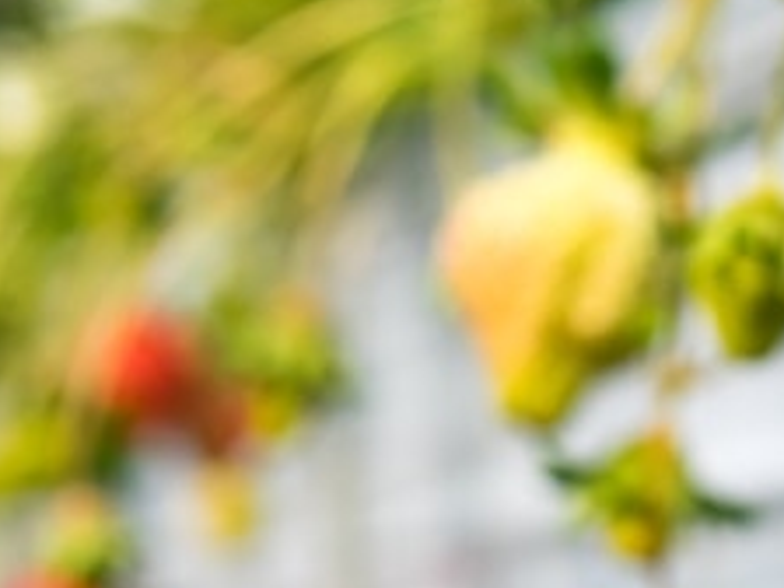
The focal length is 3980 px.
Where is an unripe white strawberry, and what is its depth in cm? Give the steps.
Pixel: (554, 267)
Edge pixels: (519, 418), (586, 127)
Size in the image = √((586 - 519)² + (418 - 127)²) = 299 px
Physical size ≈ 4.5 cm
Depth = focal length × physical size / size in the image = 3980 × 4.5 / 299 = 59.9 cm
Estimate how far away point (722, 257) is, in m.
0.557
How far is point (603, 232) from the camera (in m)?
0.598
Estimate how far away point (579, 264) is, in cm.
59.6
